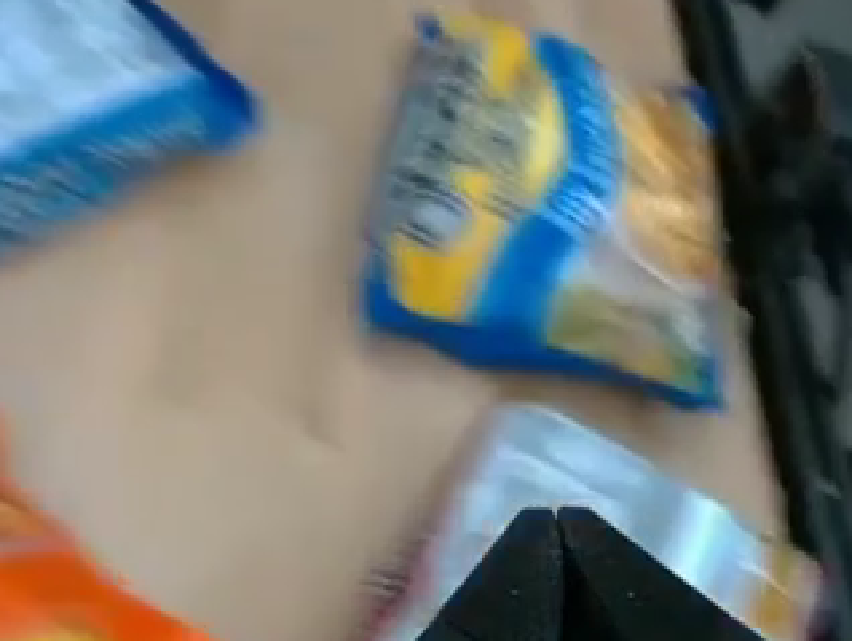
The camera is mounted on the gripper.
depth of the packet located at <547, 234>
I'd estimate 0.264m.
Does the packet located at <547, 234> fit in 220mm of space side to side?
yes
